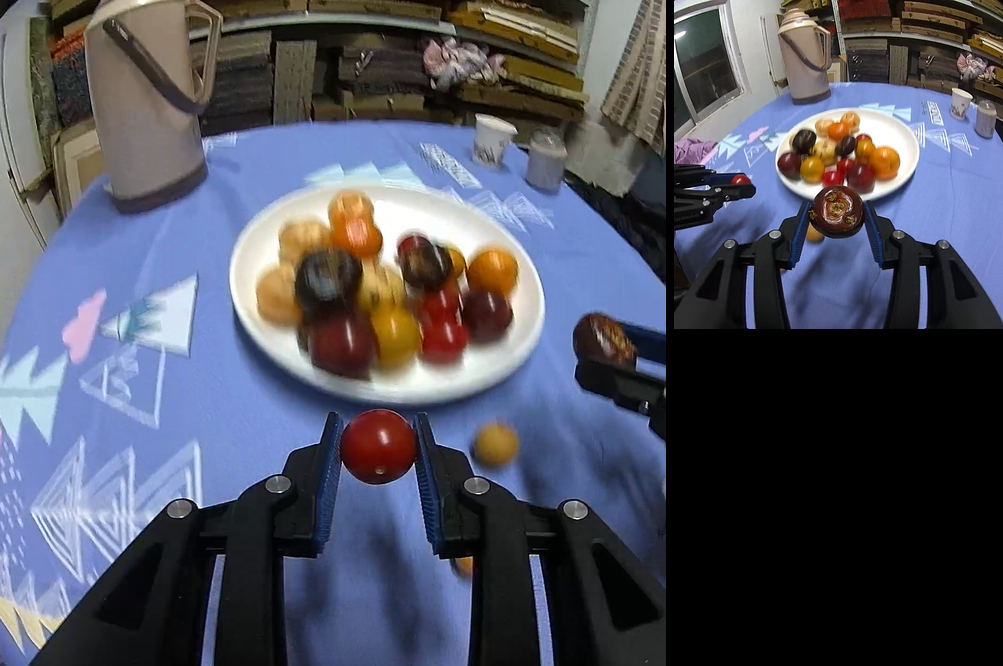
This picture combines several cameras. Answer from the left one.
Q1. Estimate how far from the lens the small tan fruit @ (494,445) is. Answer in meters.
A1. 0.181 m

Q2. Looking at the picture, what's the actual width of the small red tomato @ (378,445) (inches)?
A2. 1.0 in

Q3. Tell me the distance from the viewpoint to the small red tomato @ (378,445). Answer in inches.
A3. 4.0 in

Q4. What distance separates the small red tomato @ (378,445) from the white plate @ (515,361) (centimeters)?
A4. 13.6 cm

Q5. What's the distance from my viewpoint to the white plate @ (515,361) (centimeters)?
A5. 20.2 cm

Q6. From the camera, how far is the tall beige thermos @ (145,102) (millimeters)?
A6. 240 mm

